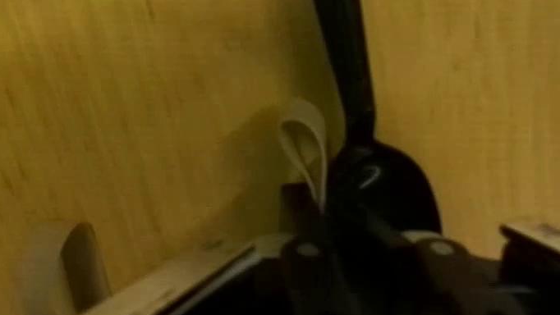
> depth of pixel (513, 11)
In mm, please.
Roughly 158 millimeters.
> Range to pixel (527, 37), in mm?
It's roughly 161 millimeters from the lens.
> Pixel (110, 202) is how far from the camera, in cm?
Around 18.6 centimeters.
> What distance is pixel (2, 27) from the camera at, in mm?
Estimated at 164 millimeters.
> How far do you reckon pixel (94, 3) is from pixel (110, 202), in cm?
They're about 6.2 centimeters apart.
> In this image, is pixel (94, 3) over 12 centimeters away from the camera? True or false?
True.
